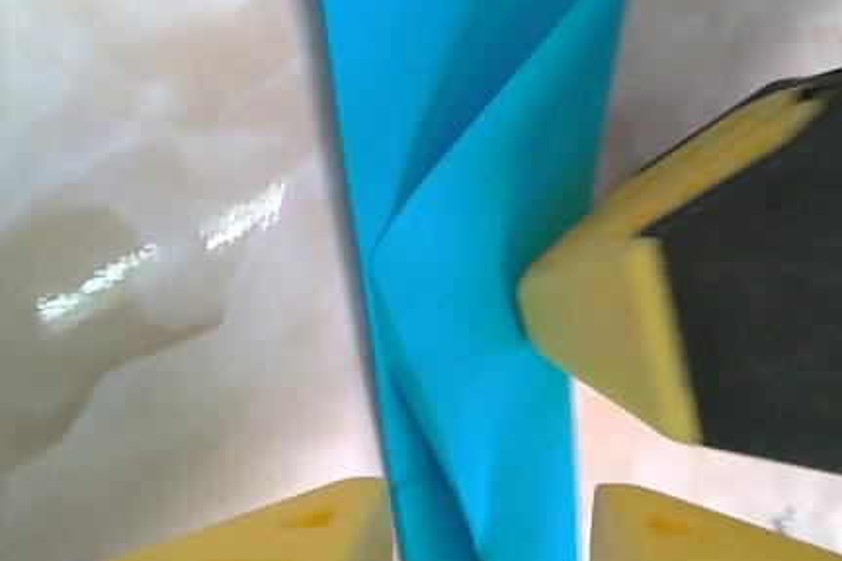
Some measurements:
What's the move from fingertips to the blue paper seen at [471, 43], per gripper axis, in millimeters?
left: 4, up: 40 and forward: 81
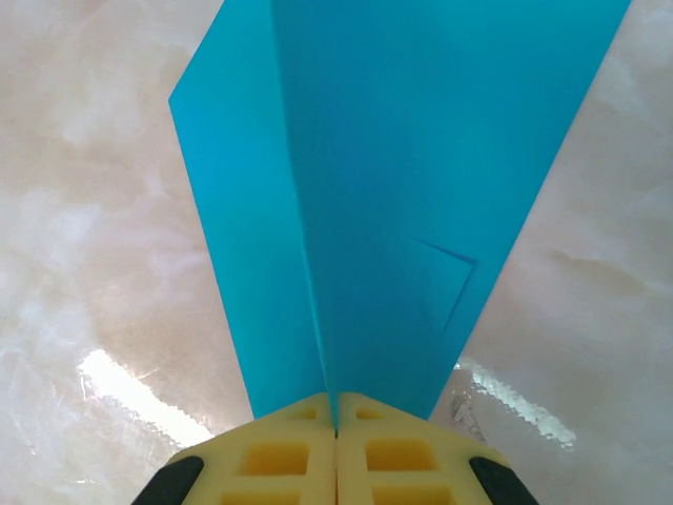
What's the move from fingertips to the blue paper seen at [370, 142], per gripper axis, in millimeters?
right: 8, up: 53 and forward: 36
